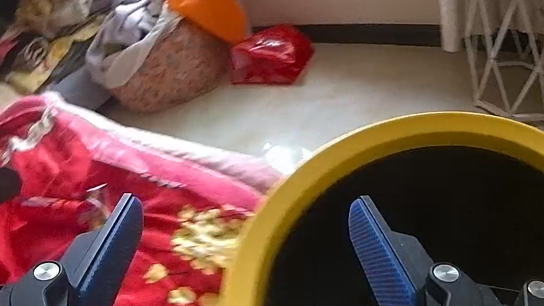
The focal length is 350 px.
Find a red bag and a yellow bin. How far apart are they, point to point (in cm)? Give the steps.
Red bag: pixel (276, 55), depth ≈ 140.0 cm
Yellow bin: pixel (495, 197), depth ≈ 22.4 cm
Offset in the image plane ≈ 30.8 cm
Depth offset = 140.0 − 22.4 = 117.6 cm
Straight-line distance = √(offset in the image plane² + depth offset²) = √(30.8² + 117.6²) = 121.6 cm
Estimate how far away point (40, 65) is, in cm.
148.5
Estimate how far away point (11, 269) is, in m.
0.27
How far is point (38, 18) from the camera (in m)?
1.45
